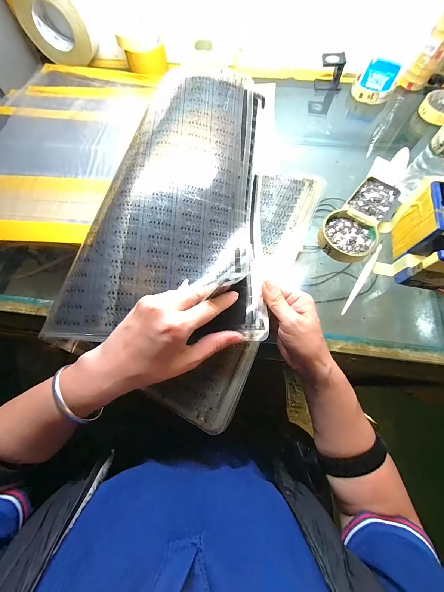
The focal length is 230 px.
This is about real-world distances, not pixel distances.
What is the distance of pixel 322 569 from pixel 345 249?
34.4 centimetres

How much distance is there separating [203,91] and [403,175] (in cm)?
34.9

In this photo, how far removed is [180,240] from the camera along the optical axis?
0.965 feet

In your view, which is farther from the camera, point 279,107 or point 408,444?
point 408,444

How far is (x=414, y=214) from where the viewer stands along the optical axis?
324 millimetres

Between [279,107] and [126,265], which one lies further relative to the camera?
[279,107]

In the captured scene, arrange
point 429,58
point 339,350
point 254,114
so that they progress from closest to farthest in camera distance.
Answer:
point 339,350 < point 254,114 < point 429,58

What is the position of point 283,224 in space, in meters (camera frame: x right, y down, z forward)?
(0.090, -0.104, 0.338)

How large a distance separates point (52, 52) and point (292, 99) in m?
0.59

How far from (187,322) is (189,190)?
0.19 metres

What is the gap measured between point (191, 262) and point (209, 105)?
0.726 feet

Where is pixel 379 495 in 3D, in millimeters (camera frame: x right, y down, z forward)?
(171, 217, 253)

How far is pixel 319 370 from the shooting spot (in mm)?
256

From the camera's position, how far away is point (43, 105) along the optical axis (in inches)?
19.60

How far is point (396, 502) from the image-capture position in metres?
0.25

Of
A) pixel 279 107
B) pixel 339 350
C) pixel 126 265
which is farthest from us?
pixel 279 107

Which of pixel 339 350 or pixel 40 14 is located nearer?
pixel 339 350

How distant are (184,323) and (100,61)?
0.75 metres

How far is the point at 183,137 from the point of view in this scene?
30.5cm

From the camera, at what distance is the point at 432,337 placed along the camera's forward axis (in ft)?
1.57

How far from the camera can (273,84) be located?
0.48 meters

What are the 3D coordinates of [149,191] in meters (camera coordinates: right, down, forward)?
(-0.089, -0.128, 0.285)

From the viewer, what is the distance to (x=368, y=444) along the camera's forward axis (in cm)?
26.1
